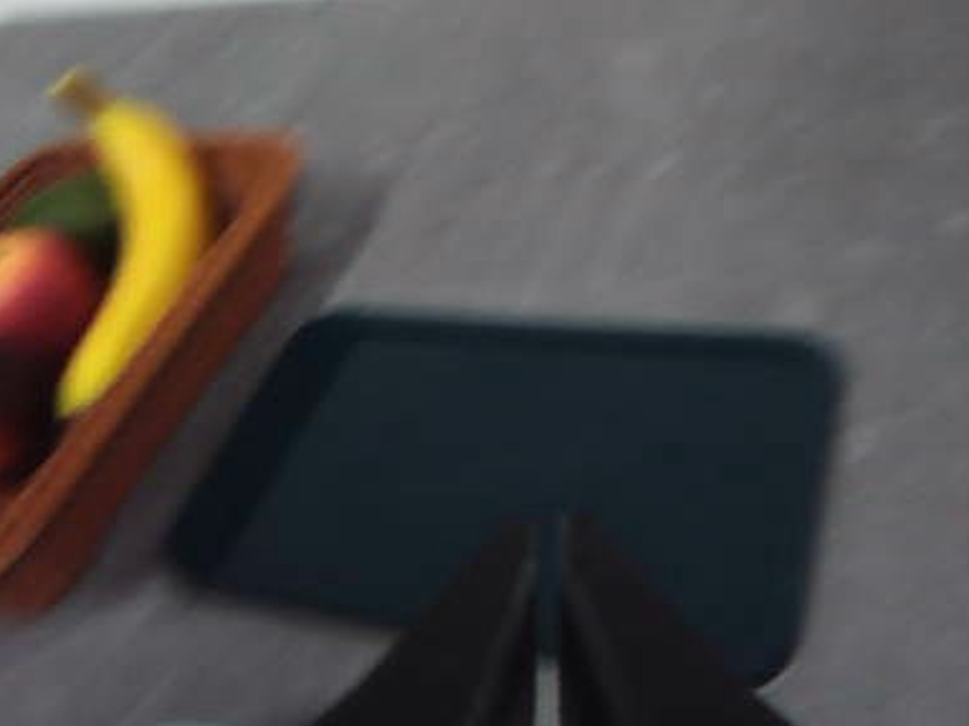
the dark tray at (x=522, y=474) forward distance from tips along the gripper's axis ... 12.0 inches.
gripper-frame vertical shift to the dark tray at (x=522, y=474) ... Down: 6.9 inches.
